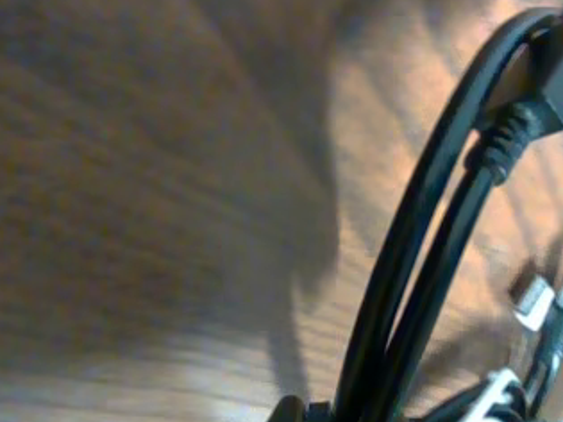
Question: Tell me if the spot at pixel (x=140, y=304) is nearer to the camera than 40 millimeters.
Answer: no

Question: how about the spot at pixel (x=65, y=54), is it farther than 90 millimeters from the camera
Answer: no

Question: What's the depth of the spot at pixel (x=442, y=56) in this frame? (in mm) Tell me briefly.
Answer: 108 millimeters, roughly.

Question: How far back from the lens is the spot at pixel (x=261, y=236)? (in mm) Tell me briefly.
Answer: I'd say 98 millimeters.

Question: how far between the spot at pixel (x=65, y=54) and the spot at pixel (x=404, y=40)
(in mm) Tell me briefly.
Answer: About 57 millimeters apart.

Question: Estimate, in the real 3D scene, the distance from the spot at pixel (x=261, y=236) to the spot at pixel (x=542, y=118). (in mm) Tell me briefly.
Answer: Roughly 49 millimeters in a straight line.

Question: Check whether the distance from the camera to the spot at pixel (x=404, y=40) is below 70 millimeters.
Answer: no

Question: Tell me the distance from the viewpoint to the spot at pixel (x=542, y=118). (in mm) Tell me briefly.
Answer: About 86 millimeters.

